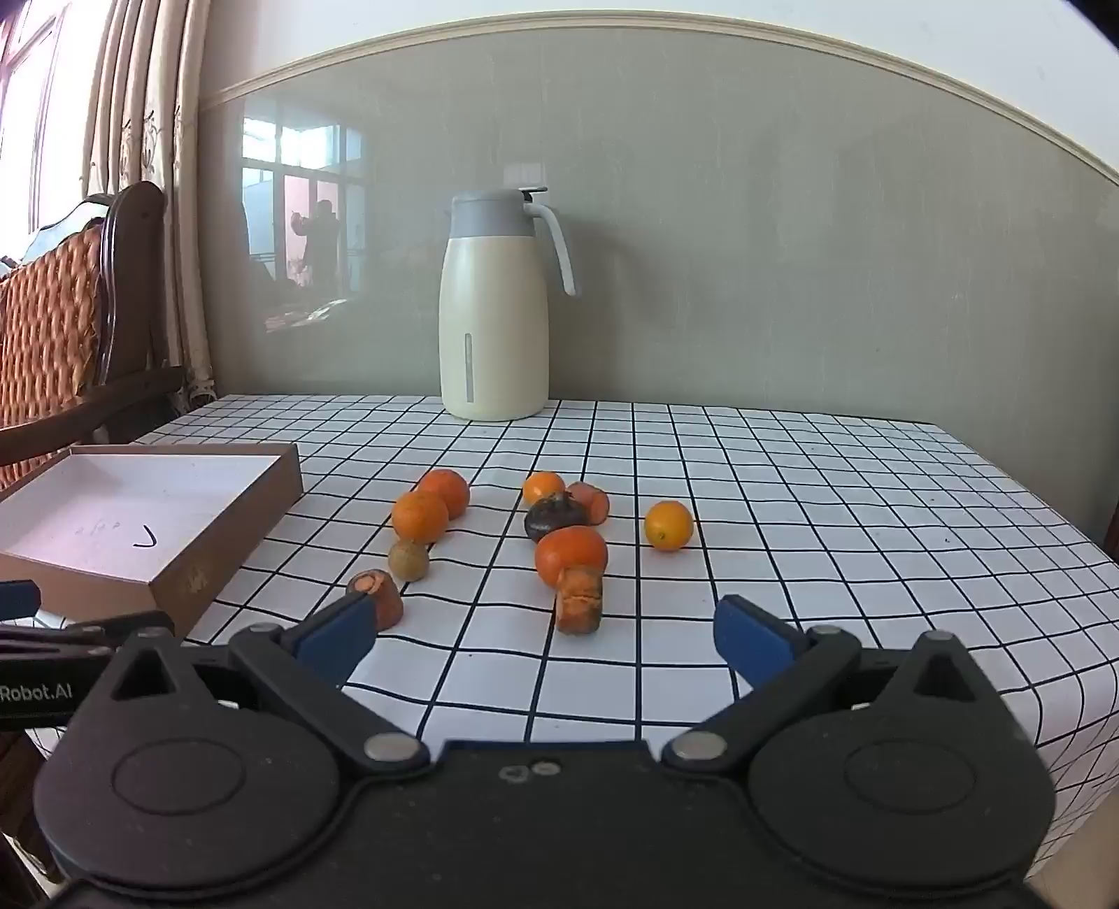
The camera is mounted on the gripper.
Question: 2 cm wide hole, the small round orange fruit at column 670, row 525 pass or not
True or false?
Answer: false

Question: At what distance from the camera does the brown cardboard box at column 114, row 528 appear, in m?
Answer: 0.340

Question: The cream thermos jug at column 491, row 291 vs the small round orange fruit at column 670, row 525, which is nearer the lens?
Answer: small round orange fruit

